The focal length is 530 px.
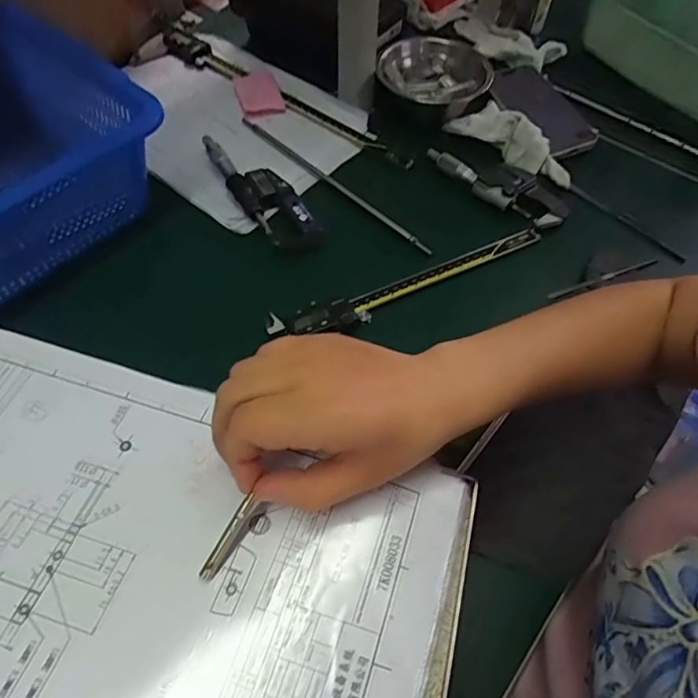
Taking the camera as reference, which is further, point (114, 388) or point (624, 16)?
point (624, 16)

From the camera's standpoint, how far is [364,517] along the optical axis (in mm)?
266

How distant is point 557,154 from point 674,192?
0.129 meters

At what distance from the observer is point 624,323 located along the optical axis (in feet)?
0.992

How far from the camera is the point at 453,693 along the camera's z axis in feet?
1.057

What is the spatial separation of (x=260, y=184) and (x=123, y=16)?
11.53 inches

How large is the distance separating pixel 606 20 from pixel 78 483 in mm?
719

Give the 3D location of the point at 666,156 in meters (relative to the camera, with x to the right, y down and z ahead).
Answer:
(0.353, -0.211, 0.595)

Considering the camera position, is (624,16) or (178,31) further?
(178,31)

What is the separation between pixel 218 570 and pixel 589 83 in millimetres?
688

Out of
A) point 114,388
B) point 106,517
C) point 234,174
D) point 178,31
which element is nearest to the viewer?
point 106,517

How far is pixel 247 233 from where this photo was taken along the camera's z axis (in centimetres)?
52.3

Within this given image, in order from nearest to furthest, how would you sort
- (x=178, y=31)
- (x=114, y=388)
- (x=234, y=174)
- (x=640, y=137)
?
(x=114, y=388)
(x=234, y=174)
(x=640, y=137)
(x=178, y=31)

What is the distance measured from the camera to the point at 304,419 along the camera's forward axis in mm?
229

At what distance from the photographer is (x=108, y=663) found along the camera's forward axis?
227 millimetres

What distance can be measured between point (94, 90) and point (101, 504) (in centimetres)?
38.7

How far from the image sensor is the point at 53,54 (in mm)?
509

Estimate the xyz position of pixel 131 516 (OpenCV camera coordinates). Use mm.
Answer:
(-110, 86, 265)

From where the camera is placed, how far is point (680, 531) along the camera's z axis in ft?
0.759

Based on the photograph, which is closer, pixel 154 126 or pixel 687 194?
pixel 154 126

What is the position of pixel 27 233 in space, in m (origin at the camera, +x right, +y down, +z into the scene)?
(-0.289, -0.101, 0.503)

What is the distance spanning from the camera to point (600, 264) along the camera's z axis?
500 millimetres

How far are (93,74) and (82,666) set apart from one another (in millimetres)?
466
